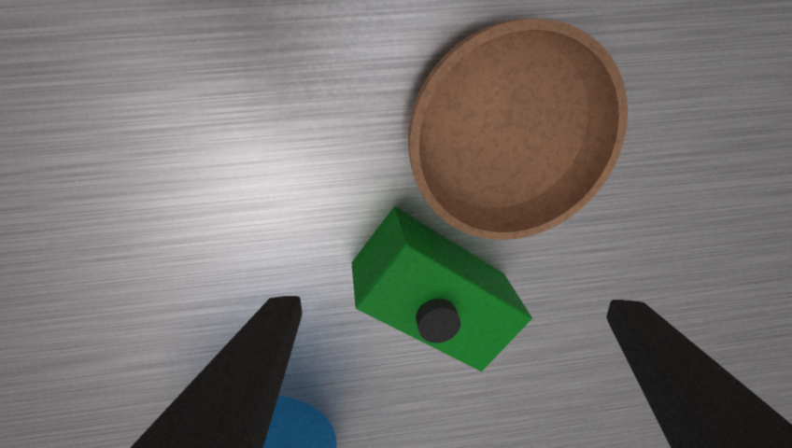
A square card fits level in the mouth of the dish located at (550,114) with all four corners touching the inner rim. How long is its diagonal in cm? 7 centimeters
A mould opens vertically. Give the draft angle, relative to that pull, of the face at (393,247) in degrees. 0 degrees
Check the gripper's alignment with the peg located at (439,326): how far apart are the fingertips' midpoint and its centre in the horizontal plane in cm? 4 centimeters
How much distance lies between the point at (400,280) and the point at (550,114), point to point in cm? 9 centimeters
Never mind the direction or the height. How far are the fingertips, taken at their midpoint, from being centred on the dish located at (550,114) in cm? 5 centimeters
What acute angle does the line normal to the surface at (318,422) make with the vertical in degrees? 89 degrees
